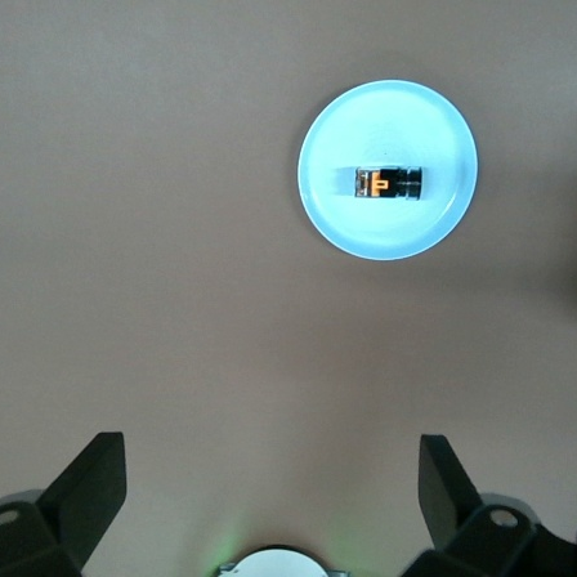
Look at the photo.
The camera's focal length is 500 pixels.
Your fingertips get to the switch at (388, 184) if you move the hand 94 mm to the right, 121 mm up and 350 mm forward.
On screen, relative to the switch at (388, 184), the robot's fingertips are lower.
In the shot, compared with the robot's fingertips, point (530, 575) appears lower.
